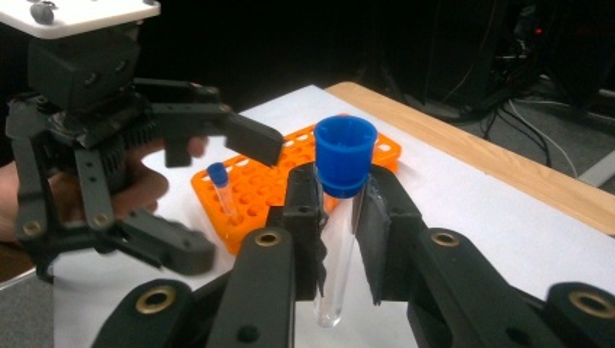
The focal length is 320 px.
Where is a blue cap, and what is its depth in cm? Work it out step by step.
Location: (344, 134)
Opposite edges: (345, 116), (345, 197)
Apparent size = 197 - 116 = 81 px
Actual size ≈ 2.0 cm
Distance from the camera = focal length * actual size / apparent size = 320 * 2.0 / 81 = 7.9 cm
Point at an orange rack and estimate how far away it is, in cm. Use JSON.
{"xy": [257, 180], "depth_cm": 37.7}
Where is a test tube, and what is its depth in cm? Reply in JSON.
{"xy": [216, 170], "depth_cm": 27.8}
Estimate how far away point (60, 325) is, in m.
0.306
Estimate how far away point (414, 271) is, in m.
0.075
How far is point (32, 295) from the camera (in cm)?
110.7
